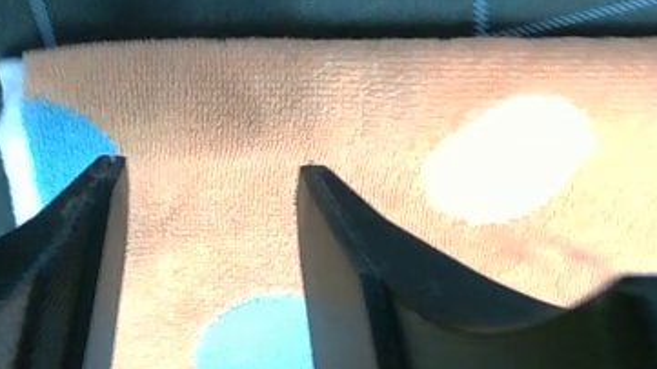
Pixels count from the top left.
Should the hand be moved left or right to match up with the cloth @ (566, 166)? Reply in plain English. To grasp the cloth, the jaws have to slide right.
Camera distance of the cloth? Reply in plain English. From where the picture was taken, the cloth is about 19.6 centimeters away.
